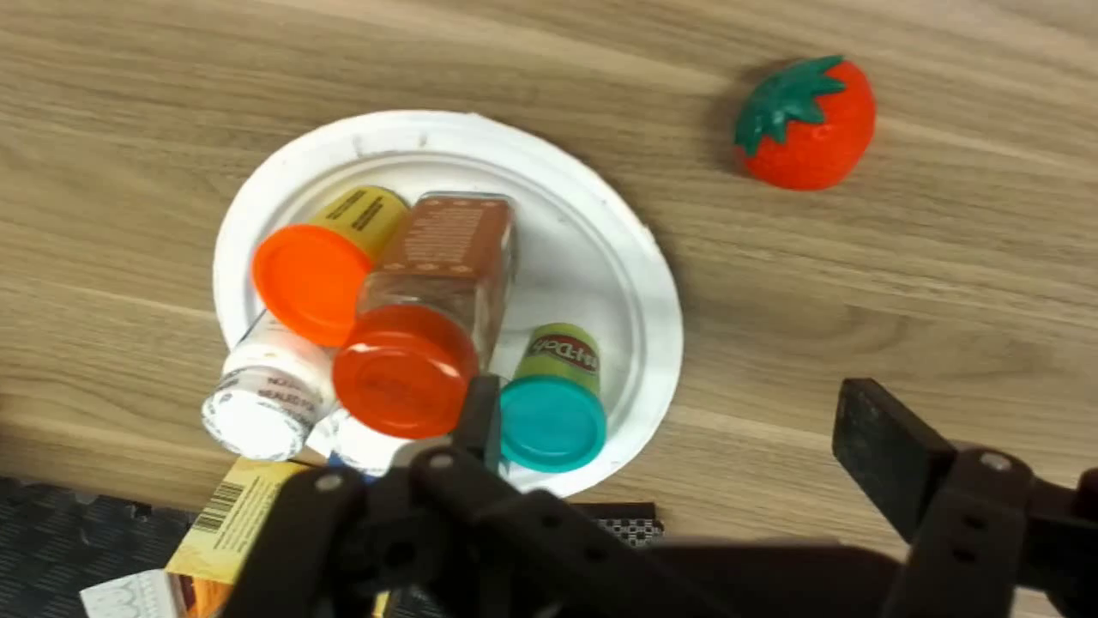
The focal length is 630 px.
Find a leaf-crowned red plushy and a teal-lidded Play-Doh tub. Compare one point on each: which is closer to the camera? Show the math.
Leaf-crowned red plushy: at (811, 128), depth ≈ 20.1 cm
Teal-lidded Play-Doh tub: at (552, 421), depth ≈ 26.4 cm
Compare the depths: 20.1 < 26.4
Closer: leaf-crowned red plushy
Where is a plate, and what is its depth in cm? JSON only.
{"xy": [591, 267], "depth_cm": 28.2}
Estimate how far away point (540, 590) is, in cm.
8.5
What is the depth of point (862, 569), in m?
0.09
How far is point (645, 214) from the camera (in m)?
0.27
